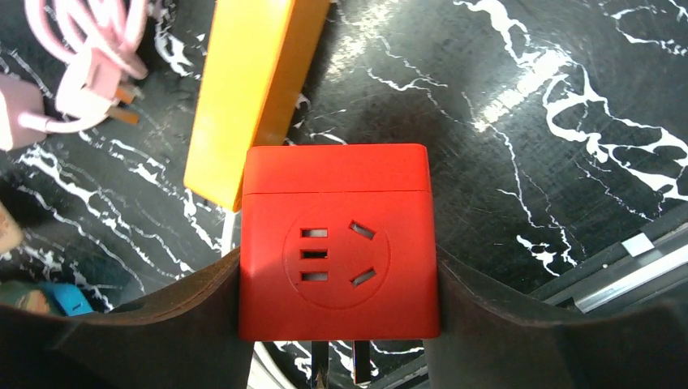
Prompt: How far is the red cube plug at x=337, y=243 from where the picture was taken?
Response: 10.5 cm

Prompt: Report the depth value at the orange block at x=251, y=89.
Response: 15.7 cm

Prompt: which of pixel x=110, y=143 and pixel x=348, y=178 does the camera see from farther away
Response: Pixel x=110, y=143

Prompt: In the actual world, pixel x=348, y=178 is how far from the orange block at x=251, y=89?
Response: 7.7 cm

Prompt: Next: pixel x=87, y=209 or pixel x=369, y=275, which is closer to the camera?
Response: Pixel x=369, y=275

Prompt: What is the distance between the camera and pixel x=423, y=96?
Response: 18.8 cm

Prompt: Find the depth of pixel x=392, y=327.
Response: 10.1 cm

Prompt: What's the distance from my viewpoint to pixel x=660, y=252?
Response: 19.5 cm

